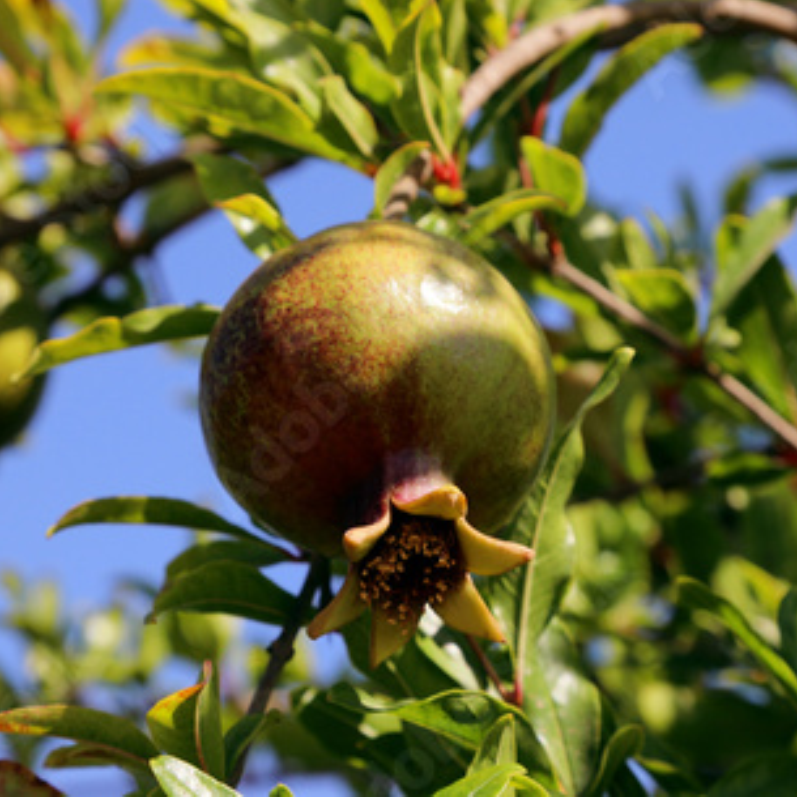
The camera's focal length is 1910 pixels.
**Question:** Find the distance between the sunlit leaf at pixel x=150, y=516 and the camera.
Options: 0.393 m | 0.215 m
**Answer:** 0.393 m

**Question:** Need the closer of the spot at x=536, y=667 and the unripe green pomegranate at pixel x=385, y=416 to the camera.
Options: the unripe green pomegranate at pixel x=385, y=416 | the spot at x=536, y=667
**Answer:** the unripe green pomegranate at pixel x=385, y=416

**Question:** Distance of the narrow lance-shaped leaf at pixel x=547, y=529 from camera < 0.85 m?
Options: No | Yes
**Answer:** Yes

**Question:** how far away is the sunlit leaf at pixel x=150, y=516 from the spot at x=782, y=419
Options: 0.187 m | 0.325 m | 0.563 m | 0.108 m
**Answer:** 0.187 m

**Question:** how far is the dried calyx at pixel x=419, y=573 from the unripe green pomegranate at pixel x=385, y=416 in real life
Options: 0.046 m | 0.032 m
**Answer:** 0.032 m

